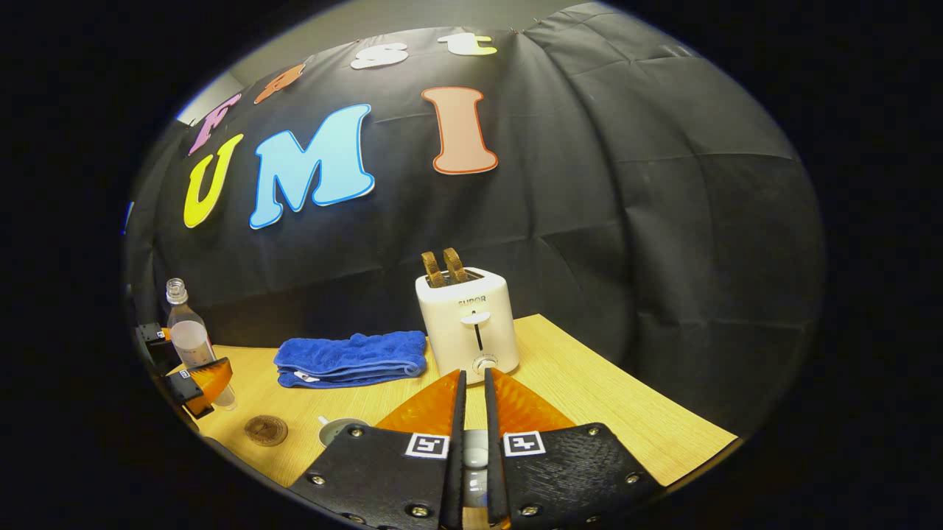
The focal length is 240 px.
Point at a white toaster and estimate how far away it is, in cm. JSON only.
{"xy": [466, 308], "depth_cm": 28.4}
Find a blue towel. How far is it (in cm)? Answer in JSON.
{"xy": [319, 363], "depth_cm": 34.4}
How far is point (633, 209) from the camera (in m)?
0.384
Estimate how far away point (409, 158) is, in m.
0.454
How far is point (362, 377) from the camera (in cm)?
32.3
